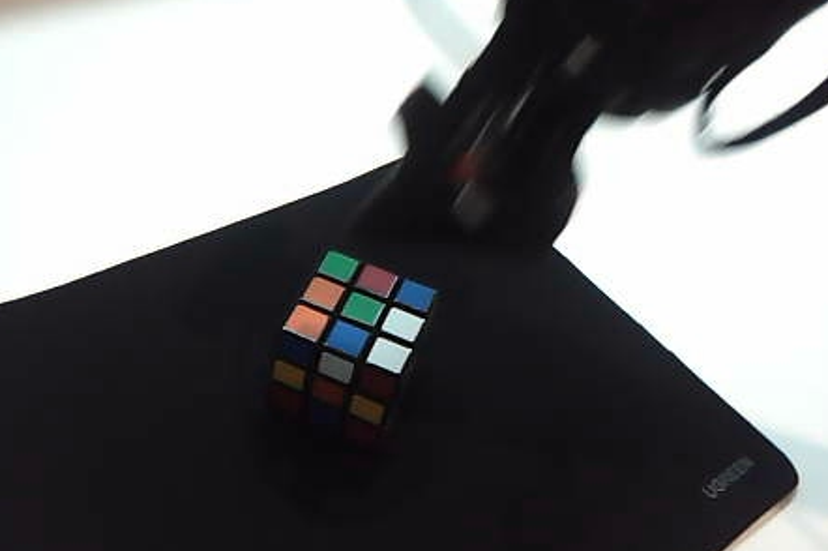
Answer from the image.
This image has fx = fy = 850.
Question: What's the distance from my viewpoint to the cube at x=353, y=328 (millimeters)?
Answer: It's roughly 369 millimeters from the lens.

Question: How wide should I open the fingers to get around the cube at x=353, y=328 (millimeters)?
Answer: I'd estimate 56 millimeters.

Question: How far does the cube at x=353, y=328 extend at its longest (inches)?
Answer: It's about 3.4 inches long.

